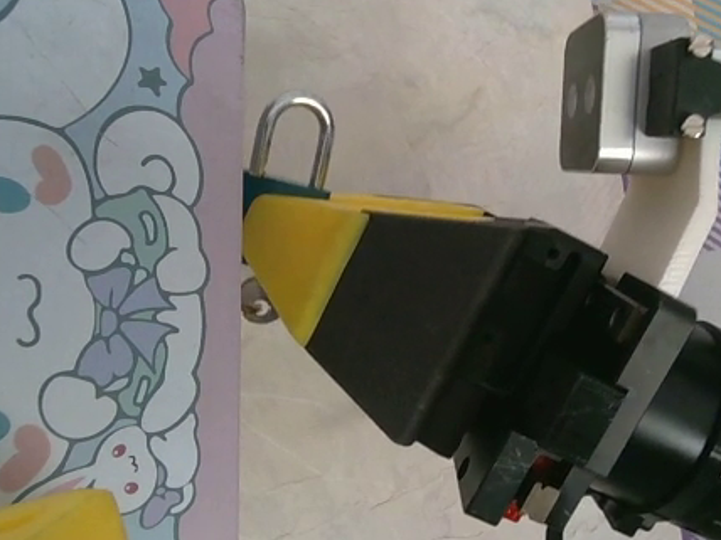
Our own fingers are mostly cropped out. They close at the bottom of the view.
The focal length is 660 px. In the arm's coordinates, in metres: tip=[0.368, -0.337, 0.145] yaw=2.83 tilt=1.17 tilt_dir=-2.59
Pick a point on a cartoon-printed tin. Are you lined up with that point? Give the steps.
Cartoon-printed tin: pixel (69, 209)
Where the gripper would land if lowered vertically: (216, 519)
Offset right in the image ≈ -0.037 m
Offset up in the image ≈ 0.048 m
Image right, in the arm's axes = (cos(yaw), sin(yaw)) = (cos(2.83), sin(2.83)) = (-0.952, 0.307)
Image up, in the arm's axes = (-sin(yaw), cos(yaw)) = (-0.307, -0.952)
Move = offset right × image right + offset up × image up = -0.037 × (-0.952, 0.307) + 0.048 × (-0.307, -0.952) = (0.020, -0.057) m
Target = tip + move = (0.368, -0.337) + (0.020, -0.057) = (0.388, -0.394) m
Length of the move = √(0.020² + (-0.057)²) = 0.060 m
Lined up (within 0.02 m)? 0.060 ≥ 0.02, so no
